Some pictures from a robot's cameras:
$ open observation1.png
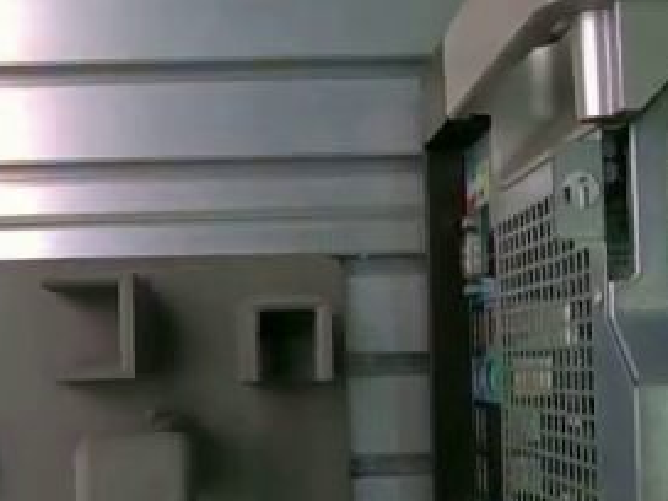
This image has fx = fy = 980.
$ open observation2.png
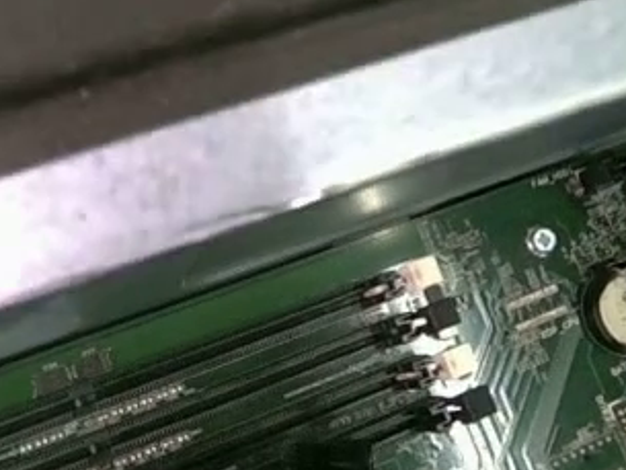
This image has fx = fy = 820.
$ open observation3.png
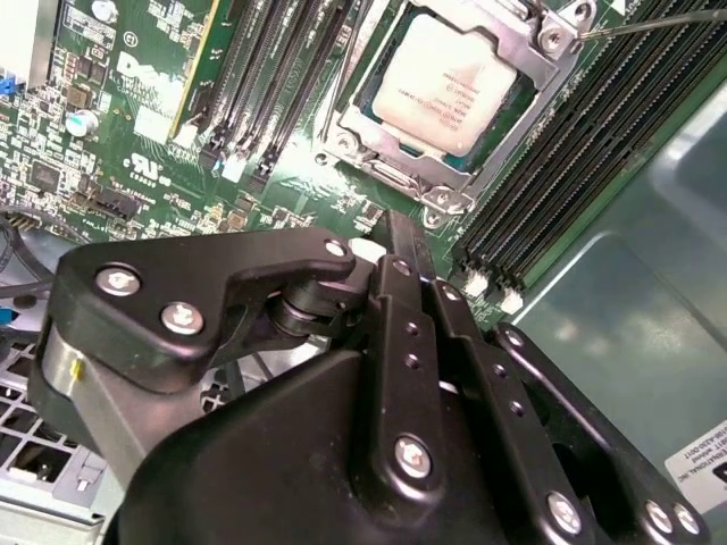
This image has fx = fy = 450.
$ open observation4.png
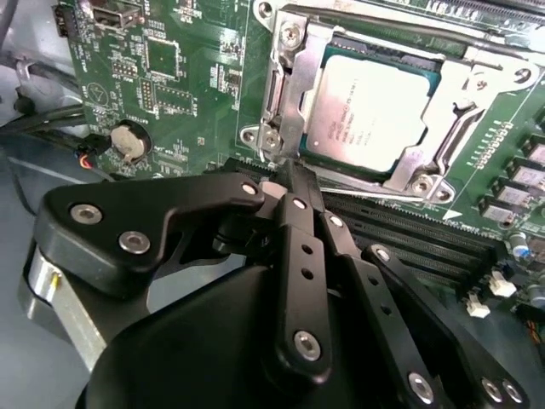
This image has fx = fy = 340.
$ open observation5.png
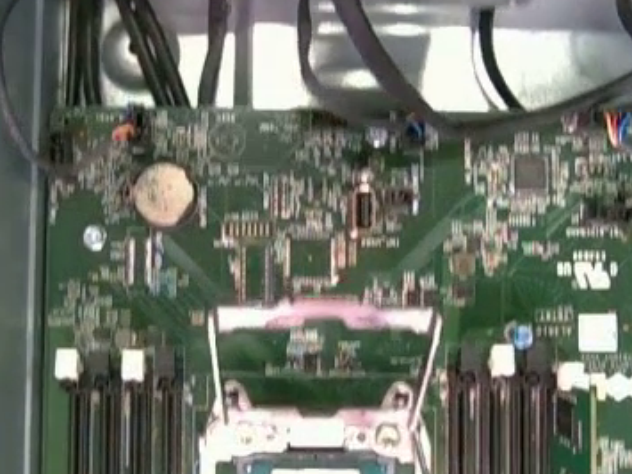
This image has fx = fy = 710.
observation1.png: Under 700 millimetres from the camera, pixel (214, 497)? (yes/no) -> yes
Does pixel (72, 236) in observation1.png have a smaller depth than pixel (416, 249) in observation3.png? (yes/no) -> no
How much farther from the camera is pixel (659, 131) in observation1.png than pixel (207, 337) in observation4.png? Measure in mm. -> 180 millimetres
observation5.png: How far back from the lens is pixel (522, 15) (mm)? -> approximately 258 millimetres
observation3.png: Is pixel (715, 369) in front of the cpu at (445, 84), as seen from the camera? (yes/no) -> yes
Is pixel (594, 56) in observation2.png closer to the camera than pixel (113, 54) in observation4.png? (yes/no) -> yes
